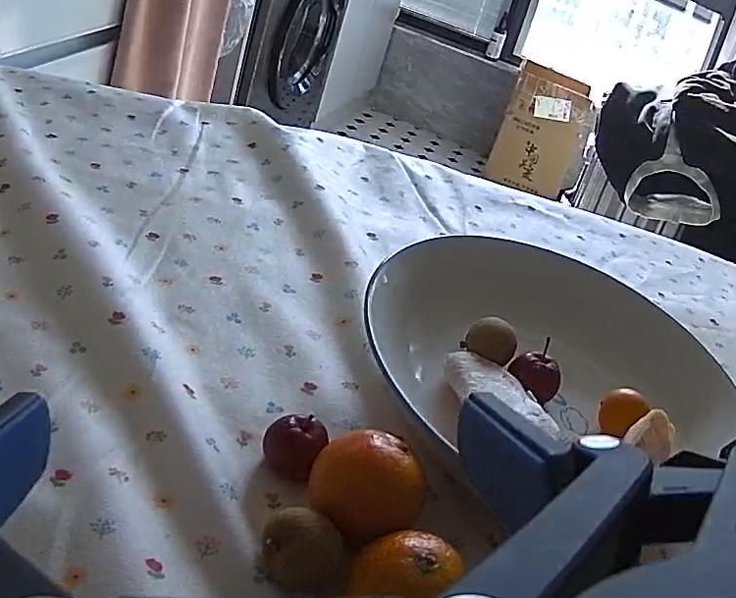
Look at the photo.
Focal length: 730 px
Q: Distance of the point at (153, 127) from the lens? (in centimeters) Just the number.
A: 47.8
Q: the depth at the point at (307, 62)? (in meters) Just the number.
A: 1.972
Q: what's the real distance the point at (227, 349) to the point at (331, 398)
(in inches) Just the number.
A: 2.0
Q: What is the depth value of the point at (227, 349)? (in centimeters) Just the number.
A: 31.6
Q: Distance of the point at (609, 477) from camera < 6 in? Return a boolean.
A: true
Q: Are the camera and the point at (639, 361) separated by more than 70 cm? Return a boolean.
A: false
